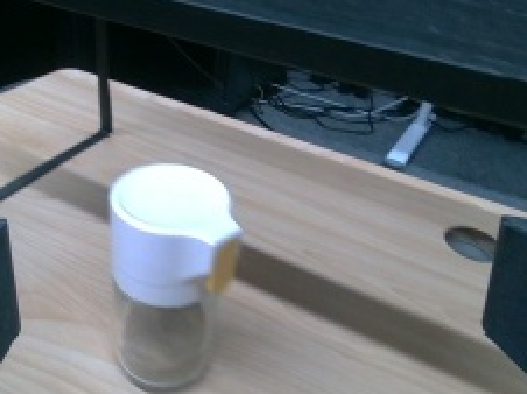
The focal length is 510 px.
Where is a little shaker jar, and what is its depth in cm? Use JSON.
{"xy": [171, 273], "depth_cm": 23.3}
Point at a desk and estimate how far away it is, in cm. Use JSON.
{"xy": [360, 385], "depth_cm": 30.5}
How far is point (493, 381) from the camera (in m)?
0.312
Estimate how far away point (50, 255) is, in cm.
38.4
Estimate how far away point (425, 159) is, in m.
1.754
